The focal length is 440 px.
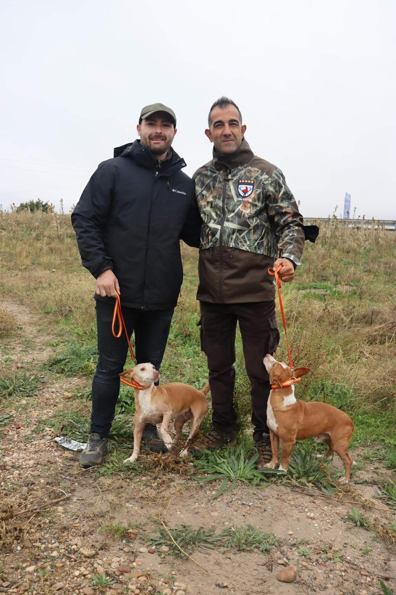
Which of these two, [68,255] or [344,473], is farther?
[68,255]

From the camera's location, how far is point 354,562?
8.28ft

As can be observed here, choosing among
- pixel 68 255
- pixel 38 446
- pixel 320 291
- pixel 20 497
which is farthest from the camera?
pixel 68 255

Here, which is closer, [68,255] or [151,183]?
[151,183]

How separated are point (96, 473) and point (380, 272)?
9781 millimetres

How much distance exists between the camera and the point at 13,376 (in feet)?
16.6

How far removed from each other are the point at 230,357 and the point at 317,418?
863 mm

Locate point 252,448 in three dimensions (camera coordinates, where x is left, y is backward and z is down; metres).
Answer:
(-0.45, -3.68, 1.25)

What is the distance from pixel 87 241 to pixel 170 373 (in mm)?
2661

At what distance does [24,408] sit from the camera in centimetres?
445

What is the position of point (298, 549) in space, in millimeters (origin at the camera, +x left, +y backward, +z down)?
(-592, -2604, 1479)

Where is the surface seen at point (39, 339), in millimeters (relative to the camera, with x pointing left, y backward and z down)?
(2409, -6746, 633)

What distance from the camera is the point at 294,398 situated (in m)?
3.24

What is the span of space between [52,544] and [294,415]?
5.83 feet

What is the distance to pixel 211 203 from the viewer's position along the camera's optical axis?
3482mm

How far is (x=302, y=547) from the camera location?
262cm

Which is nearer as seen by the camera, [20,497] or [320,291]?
[20,497]

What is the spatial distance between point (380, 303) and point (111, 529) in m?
6.86

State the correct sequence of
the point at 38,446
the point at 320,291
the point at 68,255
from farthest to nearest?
the point at 68,255
the point at 320,291
the point at 38,446

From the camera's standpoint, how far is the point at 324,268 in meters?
12.0

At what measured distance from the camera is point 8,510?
2.76 metres

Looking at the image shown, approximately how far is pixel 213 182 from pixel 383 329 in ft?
13.7

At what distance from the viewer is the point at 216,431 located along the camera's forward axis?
3.86 meters
